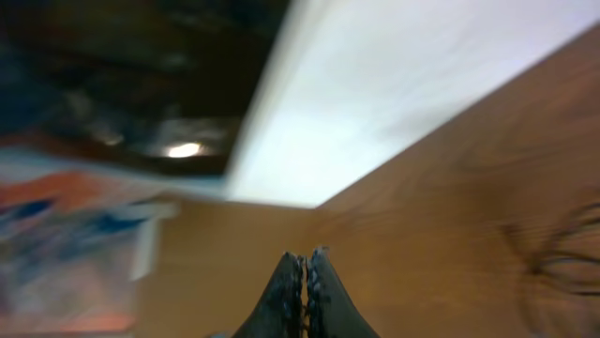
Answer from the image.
Q: Relative to the point at x=494, y=240, how far back does the point at x=20, y=268 sit?
A) 17.7 cm B) 37.6 cm
A: B) 37.6 cm
Q: How far do you reckon the point at x=187, y=143 is from the point at x=517, y=113?
A) 160.1 cm B) 250.6 cm C) 102.3 cm D) 392.2 cm
A: C) 102.3 cm
Q: What's the camera's distance to the point at x=167, y=157?
A) 112.2 cm B) 190.5 cm
A: A) 112.2 cm
Q: how far away is the point at x=517, y=113 from the camera in this shot
A) 4.7 cm B) 10.3 cm C) 48.8 cm D) 22.4 cm
A: C) 48.8 cm
Q: Estimate depth: the point at x=30, y=65.
A) 107.2 cm B) 59.7 cm C) 18.5 cm D) 33.2 cm
A: A) 107.2 cm
Q: In three-dimensional space, how far apart are the point at x=30, y=65 and the point at x=346, y=270?
A) 74.0 cm B) 130.2 cm C) 42.1 cm
A: B) 130.2 cm
